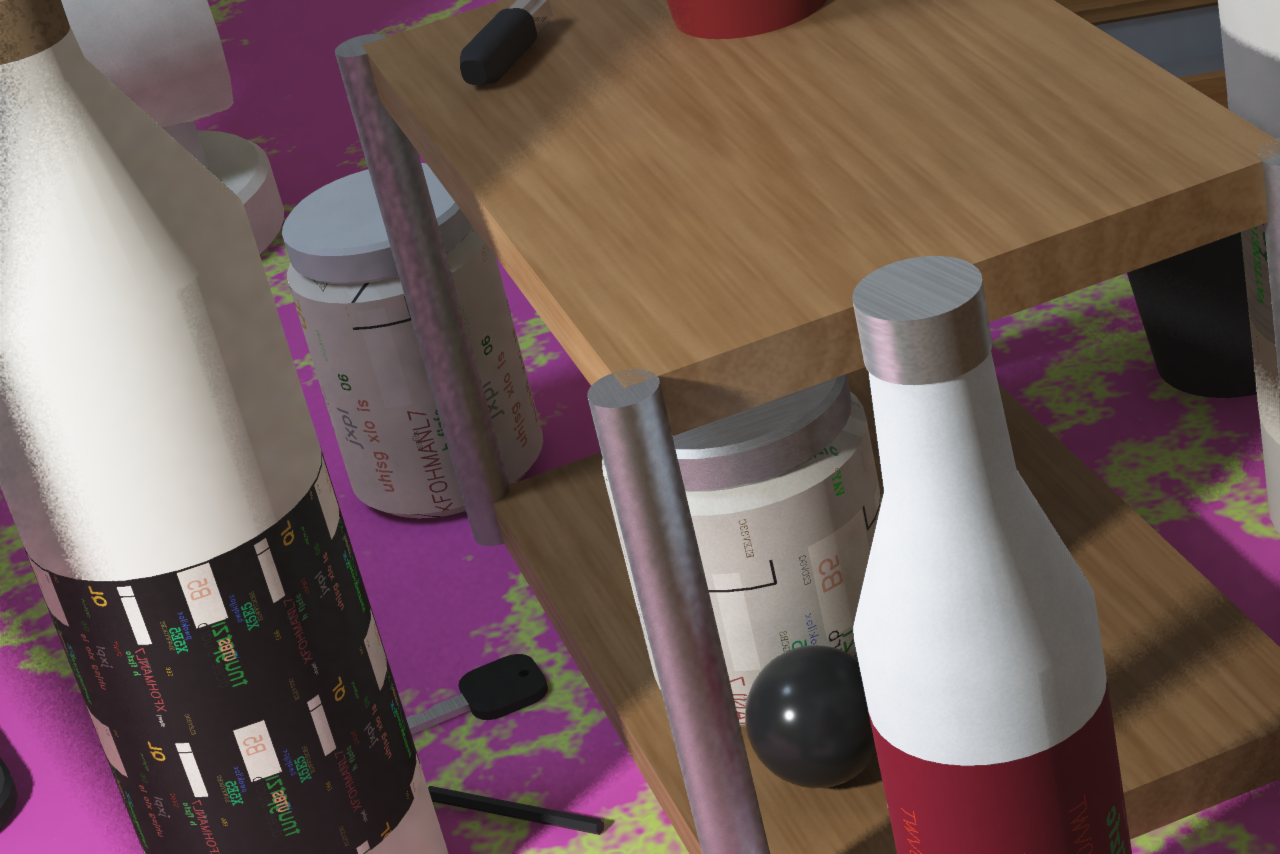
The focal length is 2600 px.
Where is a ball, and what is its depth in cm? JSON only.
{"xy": [811, 717], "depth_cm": 76.2}
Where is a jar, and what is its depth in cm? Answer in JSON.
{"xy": [386, 349], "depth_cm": 95.9}
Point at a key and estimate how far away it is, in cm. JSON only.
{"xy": [489, 692], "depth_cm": 89.1}
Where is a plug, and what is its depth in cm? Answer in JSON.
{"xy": [503, 41], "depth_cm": 83.0}
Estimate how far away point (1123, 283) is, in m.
1.049
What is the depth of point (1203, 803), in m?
0.770
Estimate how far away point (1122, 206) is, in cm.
67.2
